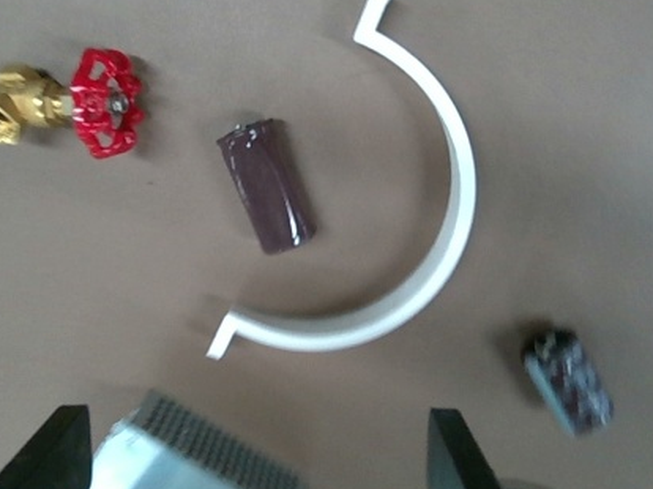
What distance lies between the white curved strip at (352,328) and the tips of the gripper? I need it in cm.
15.6 cm
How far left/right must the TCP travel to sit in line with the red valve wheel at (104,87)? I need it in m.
left by 0.075 m
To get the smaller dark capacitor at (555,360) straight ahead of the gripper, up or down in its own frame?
down
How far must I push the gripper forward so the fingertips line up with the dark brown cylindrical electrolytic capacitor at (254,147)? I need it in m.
0.139 m
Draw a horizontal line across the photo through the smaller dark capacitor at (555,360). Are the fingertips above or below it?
below
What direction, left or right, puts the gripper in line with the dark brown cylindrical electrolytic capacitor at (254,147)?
left
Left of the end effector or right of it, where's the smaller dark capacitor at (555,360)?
right
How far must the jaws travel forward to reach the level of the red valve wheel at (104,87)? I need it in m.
0.115 m
